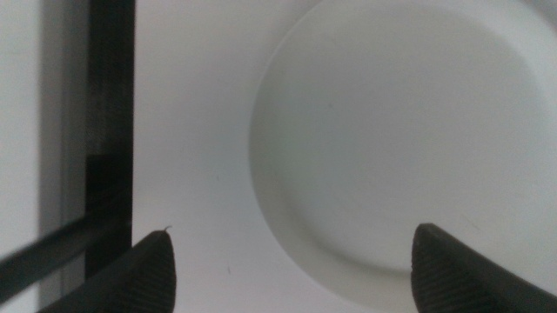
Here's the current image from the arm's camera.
Need to know: does aligning with the white bowl @ column 409, row 149 require a leftward move of the jaws?
Options: Yes | No
Answer: No
The white bowl @ column 409, row 149 — how far ahead of the fingertips along the approach axis?
Options: 35 centimeters | 24 centimeters | 16 centimeters | 11 centimeters
Answer: 11 centimeters
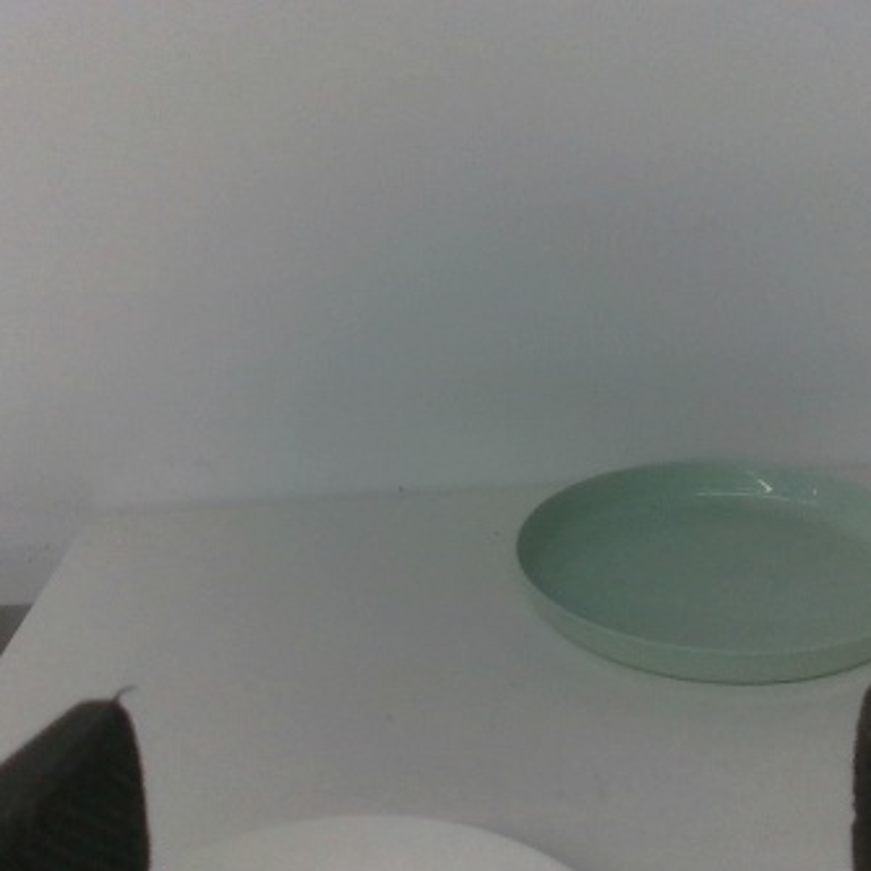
Need to know: does aligning with the green bowl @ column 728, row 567 require a leftward move of the jaws?
Options: No | Yes
Answer: No
The green bowl — how far ahead of the fingertips along the approach axis?
Options: 86 centimeters | 39 centimeters
Answer: 39 centimeters
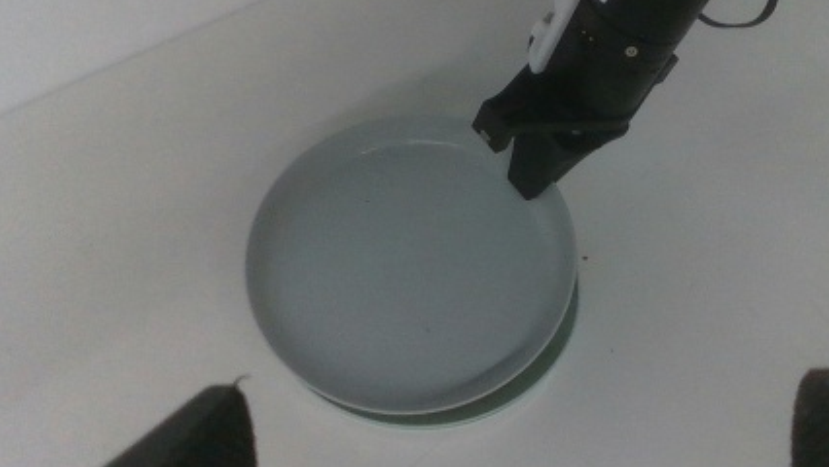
Need to know: does aligning with the grey bowl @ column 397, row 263 require a leftward move of the jaws?
Options: No | Yes
Answer: Yes
The grey bowl — how far ahead of the fingertips along the approach axis?
Options: 23 centimeters | 69 centimeters | 40 centimeters
Answer: 40 centimeters
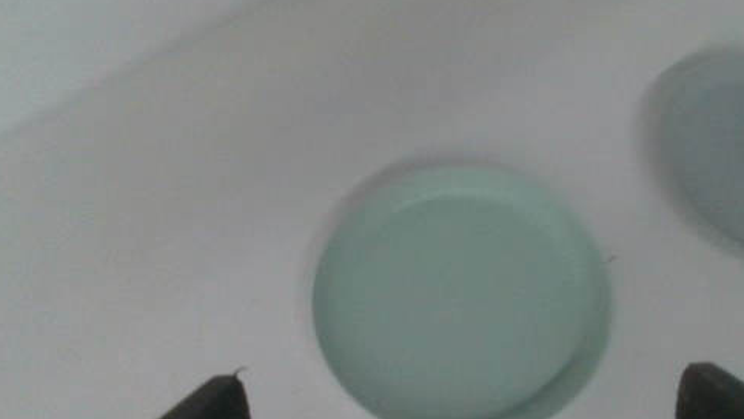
The green bowl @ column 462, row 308 — how far ahead of the fingertips along the approach axis?
Options: 16 centimeters | 4 centimeters | 30 centimeters | 8 centimeters
Answer: 30 centimeters
